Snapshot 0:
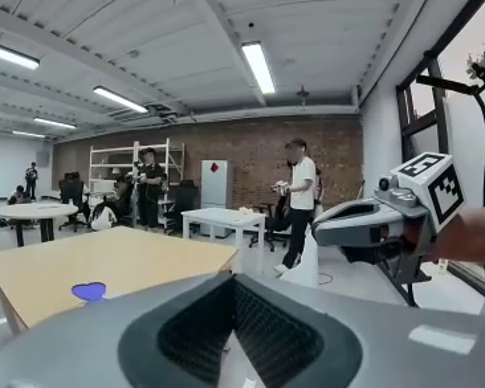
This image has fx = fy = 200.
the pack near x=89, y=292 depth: 0.51 metres.
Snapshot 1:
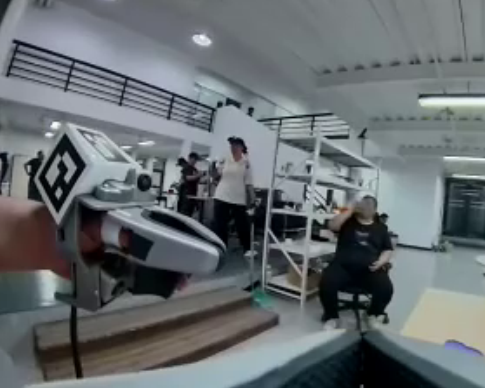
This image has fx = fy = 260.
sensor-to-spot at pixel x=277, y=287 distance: 3.11 metres.
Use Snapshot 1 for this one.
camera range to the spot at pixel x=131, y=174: 0.30 metres.
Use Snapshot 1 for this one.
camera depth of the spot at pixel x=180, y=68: 8.81 metres.
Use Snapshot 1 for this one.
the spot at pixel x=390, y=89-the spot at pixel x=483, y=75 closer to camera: The spot at pixel x=483, y=75.
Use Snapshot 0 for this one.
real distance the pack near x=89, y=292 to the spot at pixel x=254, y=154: 4.11 metres.
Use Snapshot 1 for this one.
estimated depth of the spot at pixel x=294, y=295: 2.93 metres.
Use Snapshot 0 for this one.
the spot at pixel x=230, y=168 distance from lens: 4.02 metres.
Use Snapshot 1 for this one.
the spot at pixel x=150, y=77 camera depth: 8.22 metres.
